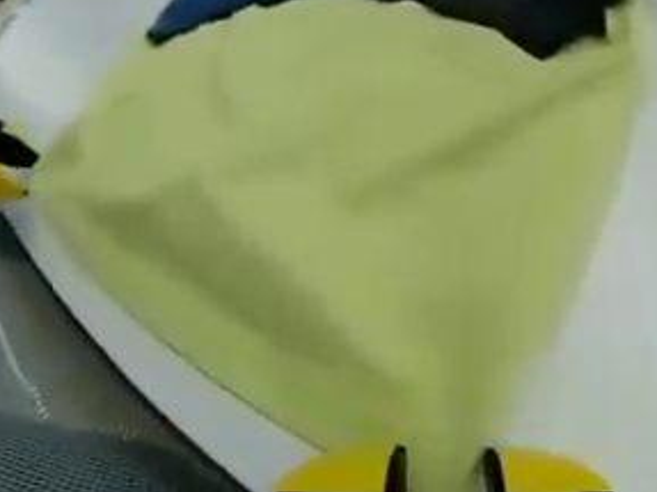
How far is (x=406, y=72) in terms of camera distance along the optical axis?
0.194 meters

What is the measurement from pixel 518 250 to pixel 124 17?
1.515ft

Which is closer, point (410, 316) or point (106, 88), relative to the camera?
point (410, 316)

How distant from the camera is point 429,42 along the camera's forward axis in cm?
19.7

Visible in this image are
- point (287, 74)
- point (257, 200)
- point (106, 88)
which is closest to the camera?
point (257, 200)

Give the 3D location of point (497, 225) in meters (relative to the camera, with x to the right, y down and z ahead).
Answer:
(0.052, -0.006, 0.142)

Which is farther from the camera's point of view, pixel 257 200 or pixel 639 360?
pixel 257 200

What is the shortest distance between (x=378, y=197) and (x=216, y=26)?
210 mm

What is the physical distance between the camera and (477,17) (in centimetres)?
19.2

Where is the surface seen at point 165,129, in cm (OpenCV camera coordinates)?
(-9.2, -6.2, 25.4)

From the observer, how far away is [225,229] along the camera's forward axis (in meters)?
0.188

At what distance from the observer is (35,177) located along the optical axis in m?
0.328

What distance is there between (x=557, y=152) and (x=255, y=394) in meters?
0.129

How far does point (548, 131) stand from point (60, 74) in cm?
48.5

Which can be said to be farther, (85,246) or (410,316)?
(85,246)

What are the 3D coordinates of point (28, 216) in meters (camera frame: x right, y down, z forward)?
(-0.223, -0.019, 0.306)

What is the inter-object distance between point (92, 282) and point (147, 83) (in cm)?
14.2

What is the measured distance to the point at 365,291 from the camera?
0.150m

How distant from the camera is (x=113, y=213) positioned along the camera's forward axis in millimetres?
237

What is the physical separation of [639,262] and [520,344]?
0.044 m

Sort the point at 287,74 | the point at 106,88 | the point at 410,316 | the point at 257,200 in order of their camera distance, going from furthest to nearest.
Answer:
the point at 106,88, the point at 287,74, the point at 257,200, the point at 410,316

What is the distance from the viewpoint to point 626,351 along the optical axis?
111mm

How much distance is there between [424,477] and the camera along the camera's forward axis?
12.0 cm
